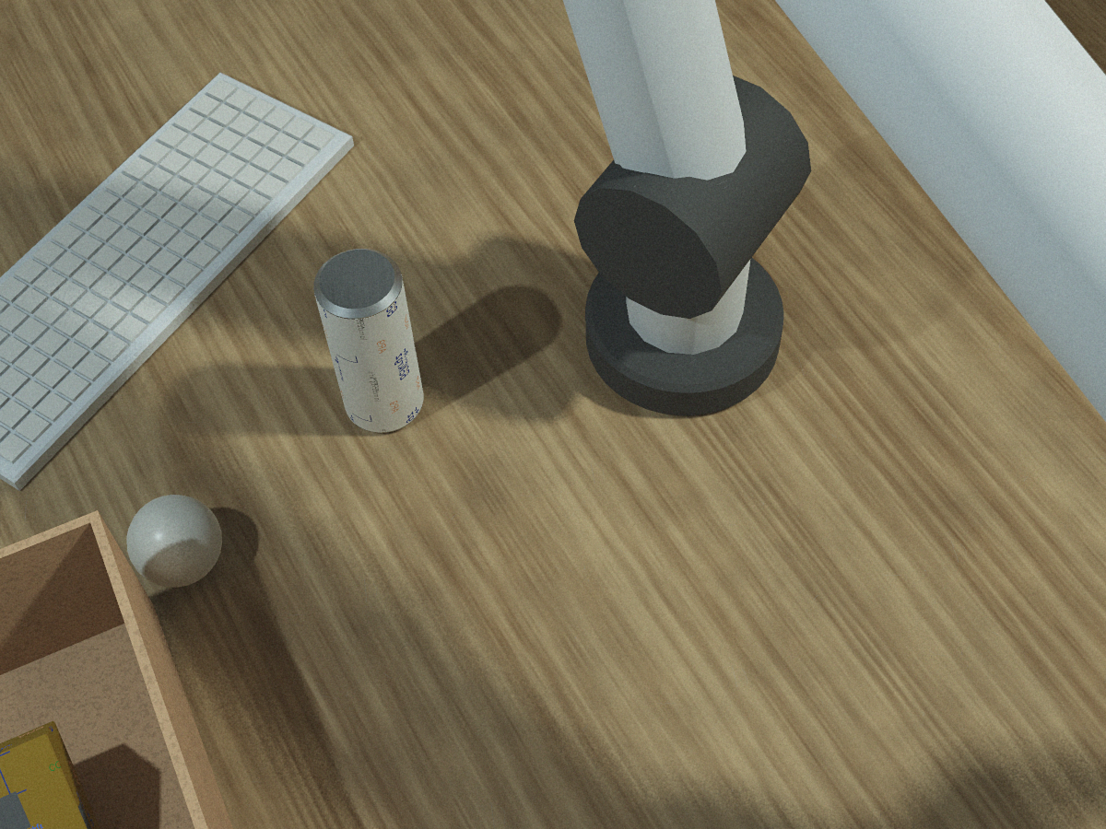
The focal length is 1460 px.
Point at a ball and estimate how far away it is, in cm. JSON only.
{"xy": [174, 541], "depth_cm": 86.6}
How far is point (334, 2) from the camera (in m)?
1.197
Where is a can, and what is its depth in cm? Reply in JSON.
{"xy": [370, 339], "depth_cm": 87.5}
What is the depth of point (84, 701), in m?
0.865
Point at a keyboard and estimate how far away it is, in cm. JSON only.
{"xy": [145, 258], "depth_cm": 103.2}
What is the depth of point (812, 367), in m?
0.986
